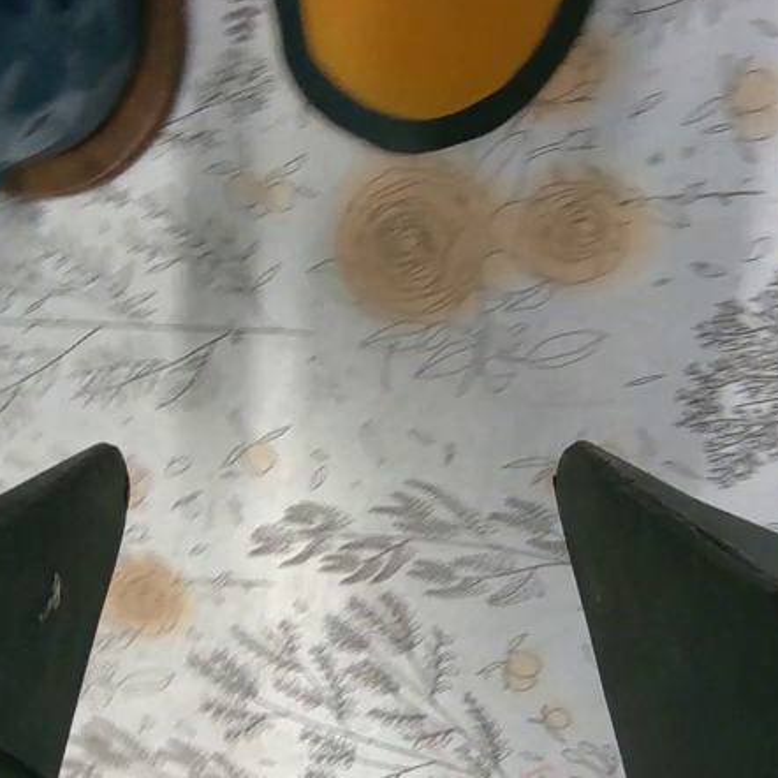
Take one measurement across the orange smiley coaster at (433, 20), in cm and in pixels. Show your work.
Real size ≈ 7.2 cm
Opposite edges: (284, 43), (572, 43)
Size in pixels = 572 - 284 = 288 px
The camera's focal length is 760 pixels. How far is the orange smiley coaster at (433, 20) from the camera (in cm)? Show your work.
Depth = focal length * real size / size in pixels = 760 * 7.2 / 288 = 19.0 cm
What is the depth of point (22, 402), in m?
0.23
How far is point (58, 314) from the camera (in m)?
0.23
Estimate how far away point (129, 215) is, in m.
0.21
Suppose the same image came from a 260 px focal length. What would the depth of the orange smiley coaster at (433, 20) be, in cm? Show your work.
Depth = focal length * real size / size in pixels = 260 * 7.2 / 288 = 6.5 cm
